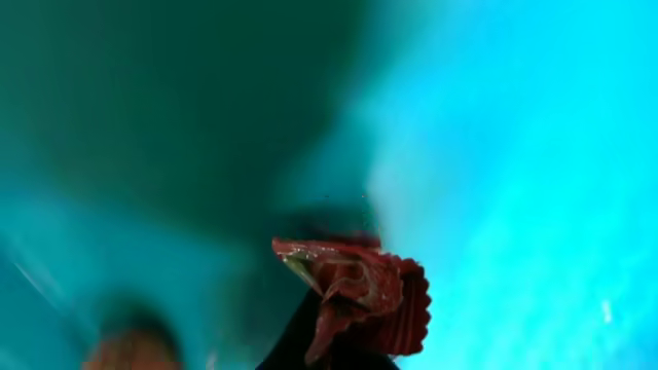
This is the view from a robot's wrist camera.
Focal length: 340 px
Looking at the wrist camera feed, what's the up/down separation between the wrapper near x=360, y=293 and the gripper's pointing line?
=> I'd say 1.3 cm up.
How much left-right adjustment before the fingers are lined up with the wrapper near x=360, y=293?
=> My estimate is 0.8 cm right.
